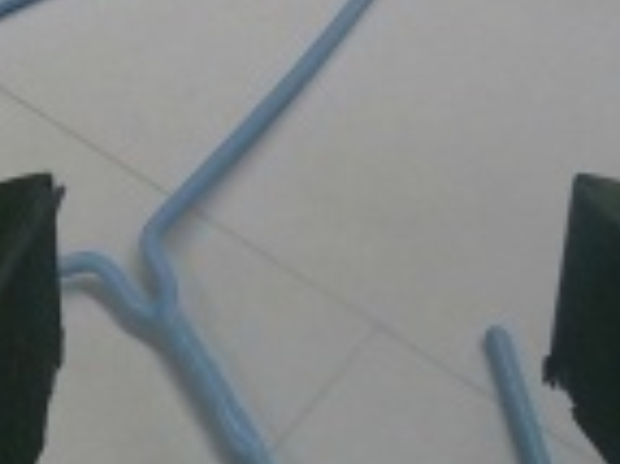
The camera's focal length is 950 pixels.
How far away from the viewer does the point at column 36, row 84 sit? 23.6 cm
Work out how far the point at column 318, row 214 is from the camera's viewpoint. 21.0 cm
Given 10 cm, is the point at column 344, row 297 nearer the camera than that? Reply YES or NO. NO
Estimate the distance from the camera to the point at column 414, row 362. 18.8 cm
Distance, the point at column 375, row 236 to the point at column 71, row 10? 11.1 cm
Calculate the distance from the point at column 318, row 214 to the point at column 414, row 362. 4.1 cm
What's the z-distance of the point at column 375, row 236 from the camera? 20.7 cm
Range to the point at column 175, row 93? 23.4 cm
